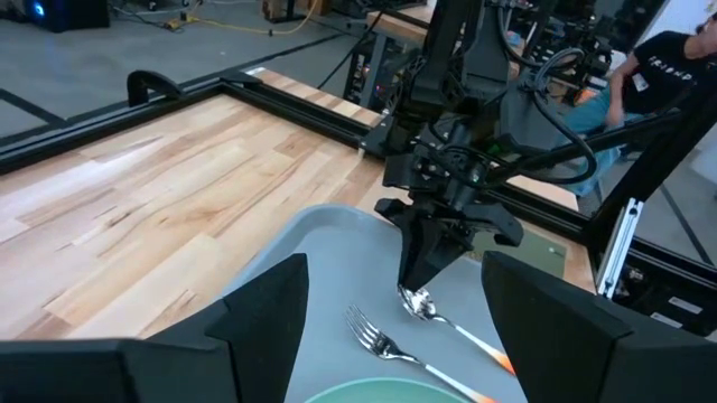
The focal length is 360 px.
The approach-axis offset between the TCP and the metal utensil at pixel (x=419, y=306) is 10.1 in.
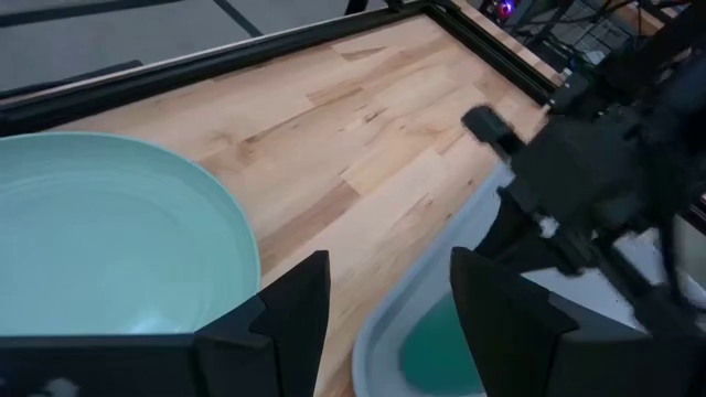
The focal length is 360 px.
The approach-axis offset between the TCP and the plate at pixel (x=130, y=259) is 5.9 in.
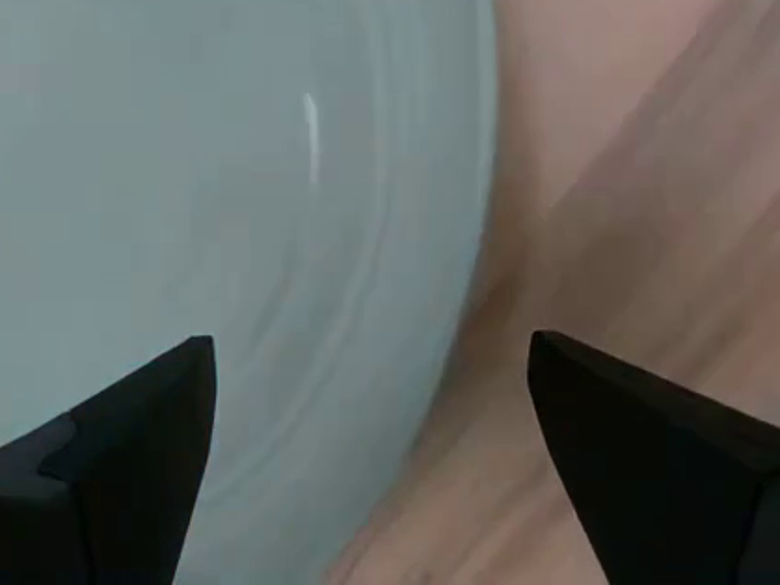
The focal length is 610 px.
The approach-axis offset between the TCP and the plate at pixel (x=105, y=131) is 2.3 in.
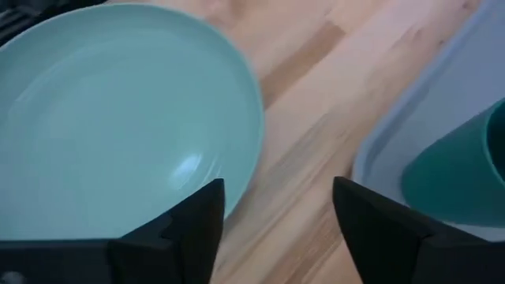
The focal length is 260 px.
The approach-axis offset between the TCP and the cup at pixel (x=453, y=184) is 2.0 in.
